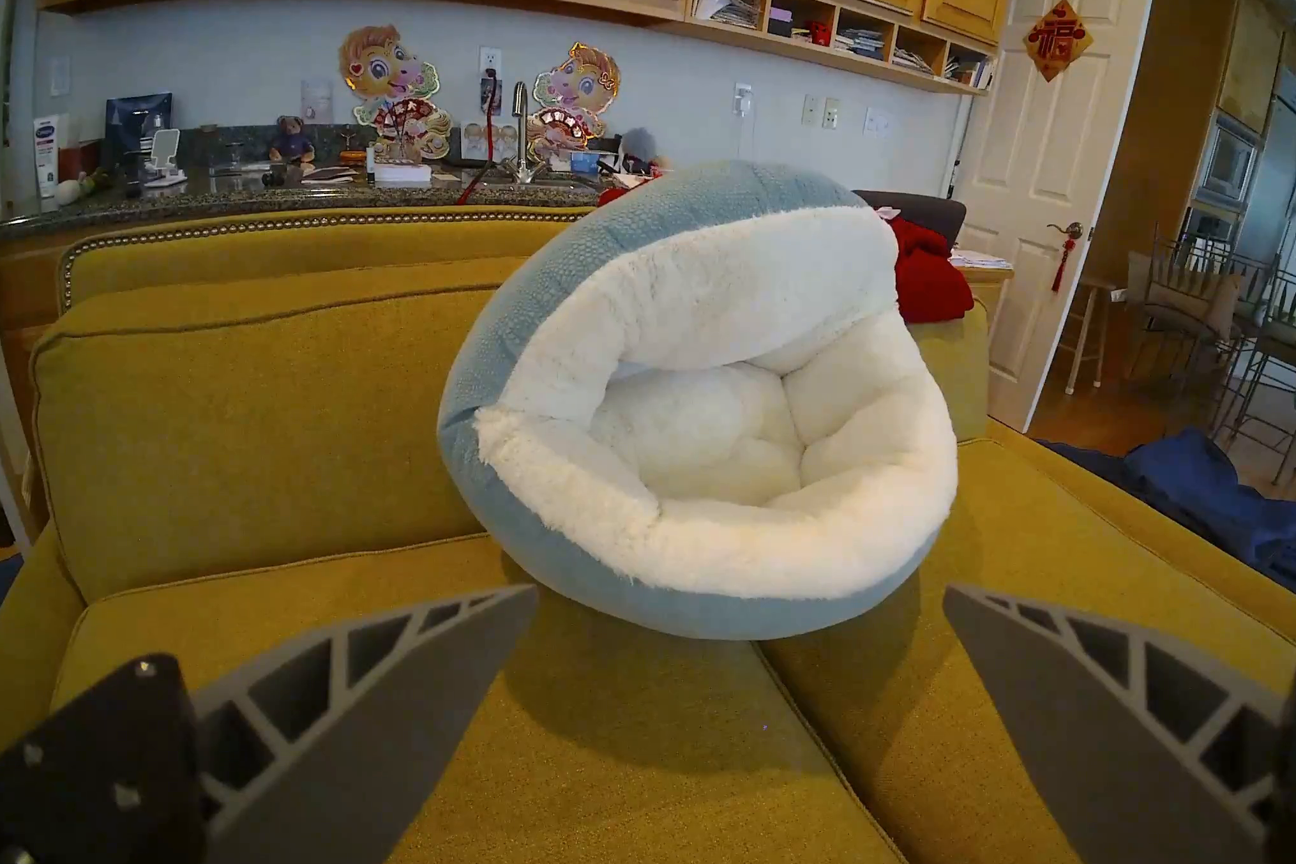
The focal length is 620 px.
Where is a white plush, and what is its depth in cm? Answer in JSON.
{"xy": [725, 417], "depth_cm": 63.6}
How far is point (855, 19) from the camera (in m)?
2.043
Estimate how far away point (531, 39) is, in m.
1.780
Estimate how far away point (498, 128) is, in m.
1.814
